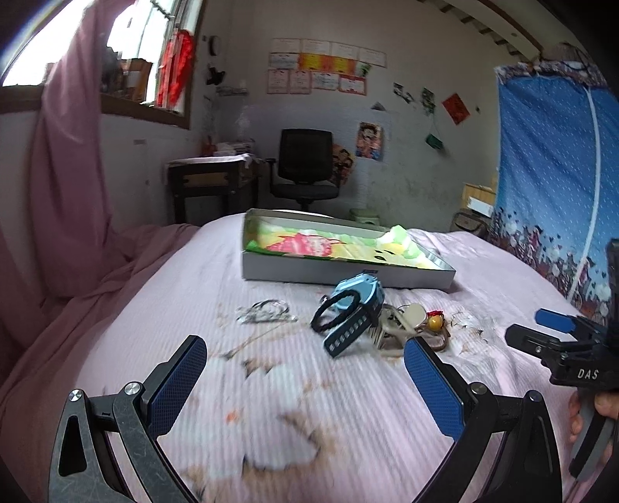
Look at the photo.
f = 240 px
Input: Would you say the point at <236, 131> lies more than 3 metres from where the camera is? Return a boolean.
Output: False
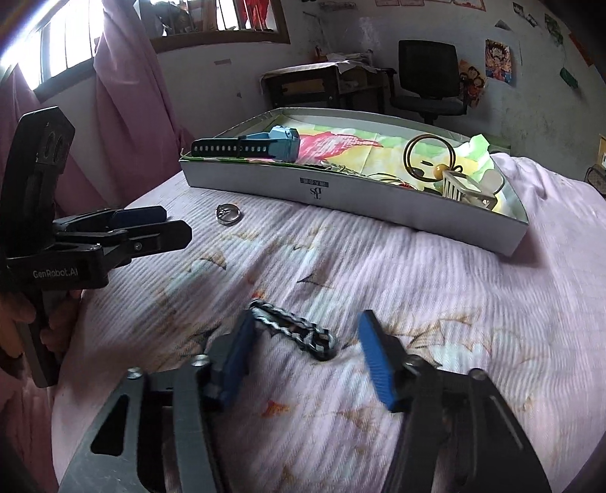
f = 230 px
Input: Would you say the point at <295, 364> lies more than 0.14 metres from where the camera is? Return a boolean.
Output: False
